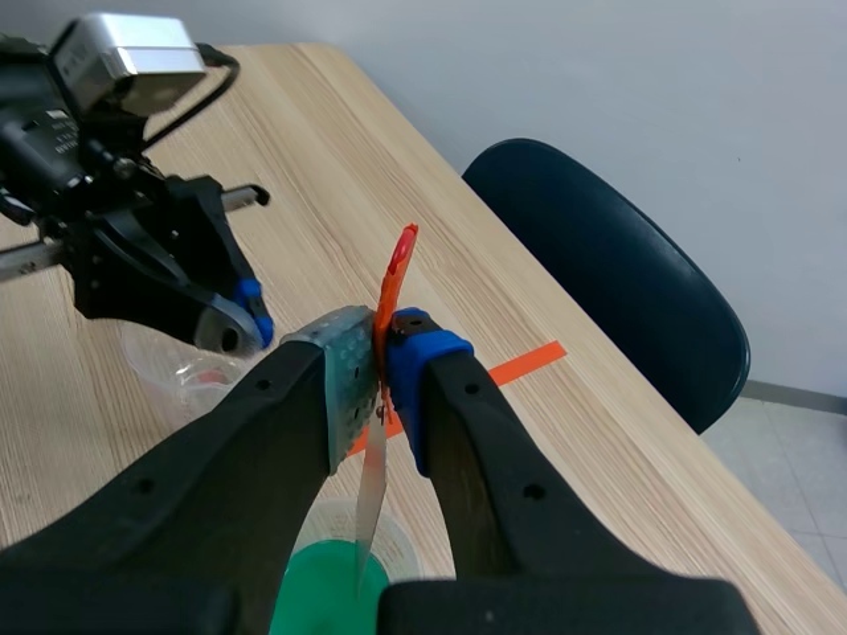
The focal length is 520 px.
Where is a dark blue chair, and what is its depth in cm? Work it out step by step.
Pixel: (609, 278)
Edge pixels: (505, 140), (738, 395)
Span in pixels = √((738 - 505)² + (395 - 140)²) = 345 px
True span ≈ 40.7 cm
Depth = focal length · true span / span in pixels = 520 · 40.7 / 345 = 61.3 cm
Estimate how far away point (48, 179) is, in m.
0.239
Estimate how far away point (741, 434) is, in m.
1.462
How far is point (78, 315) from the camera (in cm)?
43.8
